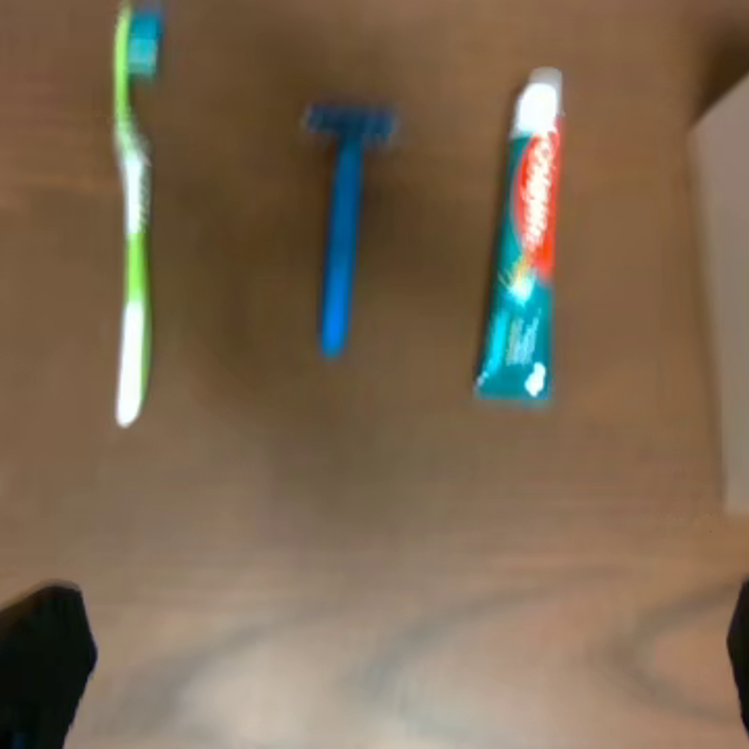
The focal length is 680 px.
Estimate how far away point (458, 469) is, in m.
0.30
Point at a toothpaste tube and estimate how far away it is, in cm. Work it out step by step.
Pixel: (517, 354)
Edge pixels: (513, 398), (525, 88)
Apparent size = √((525 − 513)² + (398 − 88)²) = 310 px
Actual size ≈ 14.4 cm
Distance = focal length × actual size ÷ apparent size = 680 × 14.4 ÷ 310 = 31.6 cm
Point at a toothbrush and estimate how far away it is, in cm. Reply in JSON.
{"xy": [146, 30], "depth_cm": 30.6}
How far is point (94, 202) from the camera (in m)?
0.30
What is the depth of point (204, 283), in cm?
30.0
